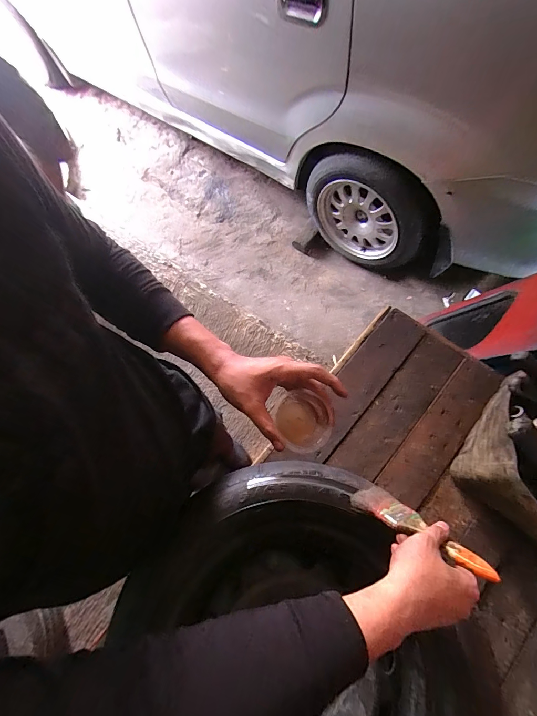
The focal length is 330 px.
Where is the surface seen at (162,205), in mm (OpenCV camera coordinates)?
(-578, -829, 1793)

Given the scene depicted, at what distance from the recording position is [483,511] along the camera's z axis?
63.2cm

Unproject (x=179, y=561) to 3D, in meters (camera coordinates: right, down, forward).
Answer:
(-0.132, 0.304, 0.494)

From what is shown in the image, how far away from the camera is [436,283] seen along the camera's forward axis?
148.7cm

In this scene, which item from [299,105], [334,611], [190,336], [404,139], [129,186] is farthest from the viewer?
[129,186]

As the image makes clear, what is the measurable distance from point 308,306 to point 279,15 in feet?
3.323

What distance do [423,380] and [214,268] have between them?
1230 millimetres

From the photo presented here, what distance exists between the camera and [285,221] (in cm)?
172.6

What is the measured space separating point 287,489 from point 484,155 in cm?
108.2

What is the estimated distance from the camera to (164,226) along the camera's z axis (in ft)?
5.734

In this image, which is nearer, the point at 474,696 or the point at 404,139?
the point at 474,696

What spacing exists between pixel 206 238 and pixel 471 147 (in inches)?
46.98

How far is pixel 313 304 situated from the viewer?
5.257ft

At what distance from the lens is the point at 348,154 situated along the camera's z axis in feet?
3.919

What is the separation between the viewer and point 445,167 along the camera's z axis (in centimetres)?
103.5

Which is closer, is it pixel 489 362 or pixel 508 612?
pixel 508 612

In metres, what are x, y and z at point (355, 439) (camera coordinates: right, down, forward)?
(0.183, 0.171, 0.696)

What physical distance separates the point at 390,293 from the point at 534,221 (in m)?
0.615

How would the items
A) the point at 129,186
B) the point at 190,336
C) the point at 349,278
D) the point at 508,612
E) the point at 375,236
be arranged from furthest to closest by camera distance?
the point at 129,186 → the point at 349,278 → the point at 375,236 → the point at 508,612 → the point at 190,336

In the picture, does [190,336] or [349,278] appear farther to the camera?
[349,278]

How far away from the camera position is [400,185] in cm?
116.6

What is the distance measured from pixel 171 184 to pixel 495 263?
1.620 m

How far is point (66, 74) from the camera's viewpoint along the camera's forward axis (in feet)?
6.633
